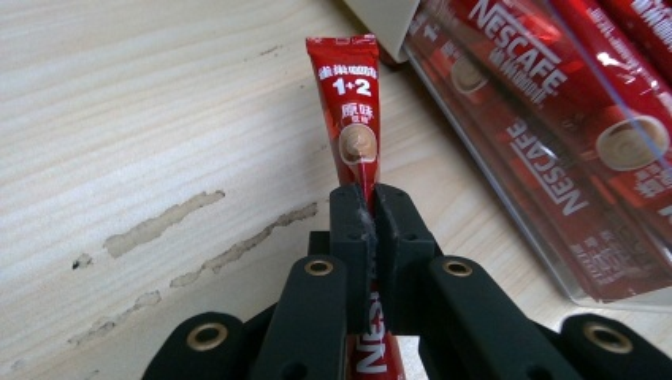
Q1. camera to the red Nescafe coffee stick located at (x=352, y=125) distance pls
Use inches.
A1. 3.9 in

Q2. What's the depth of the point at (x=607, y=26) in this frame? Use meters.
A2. 0.121 m

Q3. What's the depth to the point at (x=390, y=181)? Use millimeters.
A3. 151 mm

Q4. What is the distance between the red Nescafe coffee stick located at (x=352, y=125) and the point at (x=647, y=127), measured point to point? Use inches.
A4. 3.2 in

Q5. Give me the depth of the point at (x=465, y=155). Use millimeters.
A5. 163 mm

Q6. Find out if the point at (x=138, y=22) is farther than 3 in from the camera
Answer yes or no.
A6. yes

